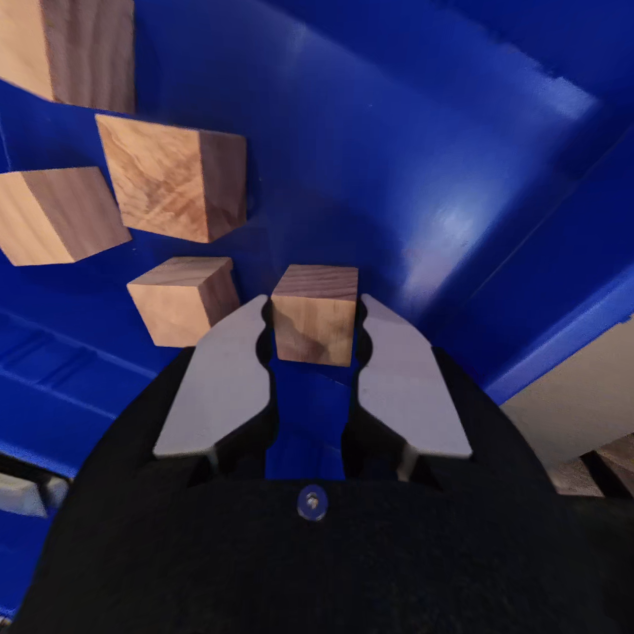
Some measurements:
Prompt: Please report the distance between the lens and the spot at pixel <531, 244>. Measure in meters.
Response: roughly 0.12m

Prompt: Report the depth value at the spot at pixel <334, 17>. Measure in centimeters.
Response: roughly 10cm

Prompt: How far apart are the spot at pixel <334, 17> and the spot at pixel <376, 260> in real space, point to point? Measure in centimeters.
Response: roughly 10cm

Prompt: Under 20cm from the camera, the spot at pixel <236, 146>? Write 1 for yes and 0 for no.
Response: 1

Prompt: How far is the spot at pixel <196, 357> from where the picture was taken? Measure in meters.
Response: roughly 0.09m

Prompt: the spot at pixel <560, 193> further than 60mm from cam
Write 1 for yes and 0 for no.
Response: 1

